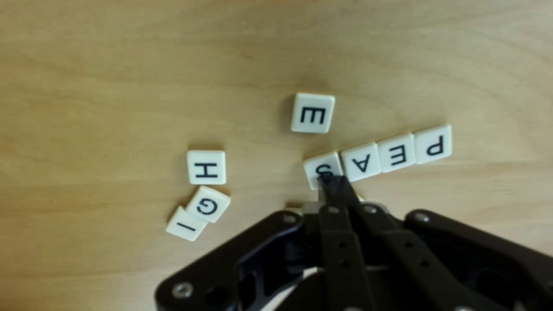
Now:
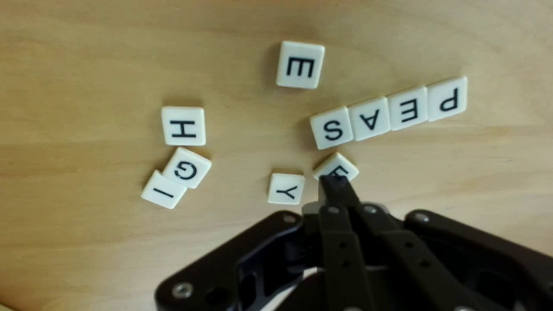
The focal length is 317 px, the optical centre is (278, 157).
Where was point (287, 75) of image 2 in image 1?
[301, 122]
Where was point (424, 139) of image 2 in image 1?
[429, 175]
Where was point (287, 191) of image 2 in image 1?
hidden
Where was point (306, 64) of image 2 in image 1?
[318, 112]
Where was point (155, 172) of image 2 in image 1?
[179, 207]
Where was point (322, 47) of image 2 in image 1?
[332, 98]
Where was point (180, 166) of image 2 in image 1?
[202, 202]
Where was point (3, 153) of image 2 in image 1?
[44, 192]
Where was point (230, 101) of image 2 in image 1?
[249, 145]
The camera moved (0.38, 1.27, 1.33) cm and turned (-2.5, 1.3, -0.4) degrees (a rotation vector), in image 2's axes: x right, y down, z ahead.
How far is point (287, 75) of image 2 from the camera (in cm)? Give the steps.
Same point in image 1: (301, 122)
Lens distortion: small
Without the rotation = (301, 122) rotated by (2.5, -1.3, 0.4) degrees = (294, 108)
Parallax in y = 108 - 75 = 33 px
Pixels from centre = 108 - 157 = -49 px
Depth = (focal length * move down - pixels from centre * move ahead) / parallax = (317 * 1.27 - (-49) * 1.33) / 33 = (402.59 - (-65.17)) / 33 = 467.76 / 33 = 14.2 cm
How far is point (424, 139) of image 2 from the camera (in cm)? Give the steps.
Same point in image 1: (429, 175)
Lens distortion: small
Without the rotation = (429, 175) rotated by (2.5, -1.3, 0.4) degrees = (420, 162)
Parallax in y = 162 - 139 = 23 px
Pixels from centre = 162 - 157 = 5 px
Depth = (focal length * move down - pixels from centre * move ahead) / parallax = (317 * 1.27 - 5 * 1.33) / 23 = (402.59 - 6.65) / 23 = 395.94 / 23 = 17.2 cm
